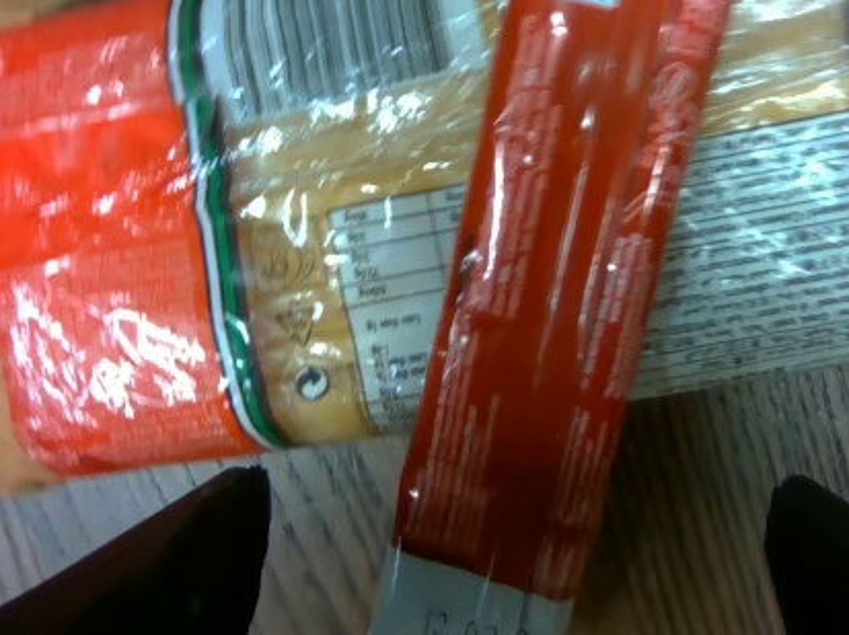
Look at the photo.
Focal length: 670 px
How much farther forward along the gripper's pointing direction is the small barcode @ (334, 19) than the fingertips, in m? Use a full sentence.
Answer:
Along the tool axis, the small barcode @ (334, 19) sits beyond the tool tip by 0.04m.
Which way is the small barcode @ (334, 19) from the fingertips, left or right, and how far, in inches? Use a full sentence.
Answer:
Measured left/right from the fingertips, the small barcode @ (334, 19) sits 1in to the left.
